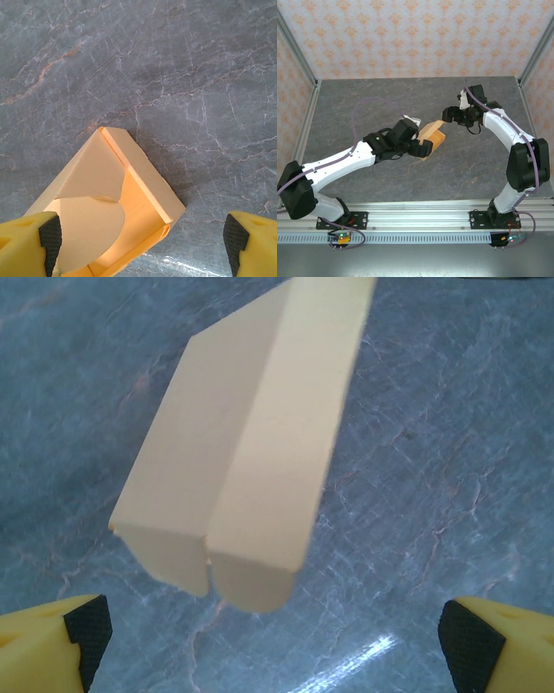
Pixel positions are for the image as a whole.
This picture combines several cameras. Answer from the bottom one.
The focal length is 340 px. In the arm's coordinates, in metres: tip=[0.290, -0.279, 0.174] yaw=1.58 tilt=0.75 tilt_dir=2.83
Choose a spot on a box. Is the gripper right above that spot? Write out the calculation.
Box: pixel (251, 442)
Where the gripper would land: (248, 601)
Error right in the picture ≈ -0.001 m
Error up in the picture ≈ 0.062 m
Picture right, in the arm's axes = (cos(yaw), sin(yaw)) = (cos(1.58), sin(1.58)) = (-0.009, 1.000)
Picture up, in the arm's axes = (-sin(yaw), cos(yaw)) = (-1.000, -0.009)
Move = error right * picture right + error up * picture up = -0.001 * (-0.009, 1.000) + 0.062 * (-1.000, -0.009) = (-0.062, -0.002) m
Goal = tip + move = (0.290, -0.279) + (-0.062, -0.002) = (0.228, -0.281) m
Distance to move = sqrt((-0.062)^2 + (-0.002)^2) = 0.062 m
Lined up (within 0.02 m)? 0.062 >= 0.02, so no
